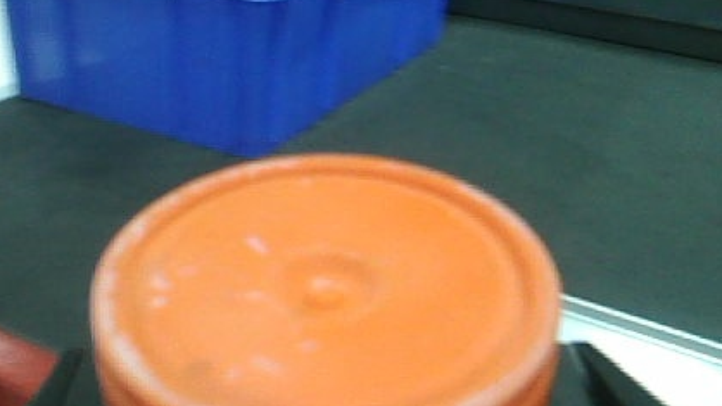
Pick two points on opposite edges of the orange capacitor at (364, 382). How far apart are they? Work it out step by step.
True size ≈ 4.1 cm
Opposite edges: (99, 382), (551, 382)
Apparent size = 551 - 99 = 452 px
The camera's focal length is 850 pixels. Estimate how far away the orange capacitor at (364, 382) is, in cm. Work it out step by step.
Distance from the camera = focal length × true size / apparent size = 850 × 4.1 / 452 = 7.7 cm
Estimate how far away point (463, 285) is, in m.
0.084
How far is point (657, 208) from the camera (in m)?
0.725
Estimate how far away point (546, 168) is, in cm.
78.6
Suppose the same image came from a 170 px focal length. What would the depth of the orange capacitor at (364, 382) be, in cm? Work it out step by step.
Distance from the camera = focal length × true size / apparent size = 170 × 4.1 / 452 = 1.5 cm
